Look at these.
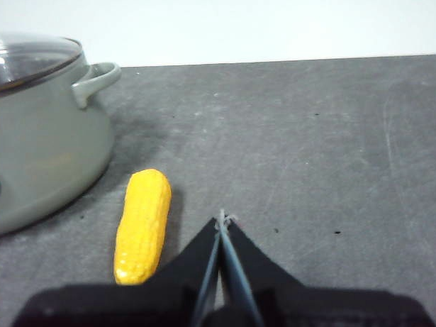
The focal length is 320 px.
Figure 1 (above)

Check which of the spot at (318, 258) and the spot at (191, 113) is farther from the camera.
spot at (191, 113)
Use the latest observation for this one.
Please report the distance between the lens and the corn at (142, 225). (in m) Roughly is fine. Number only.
0.26
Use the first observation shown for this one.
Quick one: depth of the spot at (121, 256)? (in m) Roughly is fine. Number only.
0.24
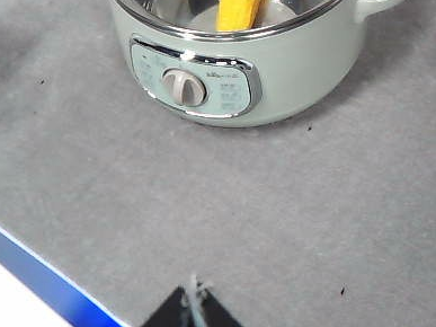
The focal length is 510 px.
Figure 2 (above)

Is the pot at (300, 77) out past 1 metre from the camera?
no
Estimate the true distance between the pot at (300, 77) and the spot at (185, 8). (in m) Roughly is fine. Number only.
0.18
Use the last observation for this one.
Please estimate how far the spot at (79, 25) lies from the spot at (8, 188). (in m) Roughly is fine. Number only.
0.22
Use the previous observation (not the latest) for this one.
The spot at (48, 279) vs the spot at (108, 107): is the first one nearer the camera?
yes
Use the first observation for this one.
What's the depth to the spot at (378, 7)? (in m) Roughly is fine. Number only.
0.62
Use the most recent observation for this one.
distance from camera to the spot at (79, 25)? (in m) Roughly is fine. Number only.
0.61
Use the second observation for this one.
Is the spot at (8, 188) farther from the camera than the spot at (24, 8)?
no
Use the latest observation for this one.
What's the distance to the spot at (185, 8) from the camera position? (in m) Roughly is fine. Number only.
0.55
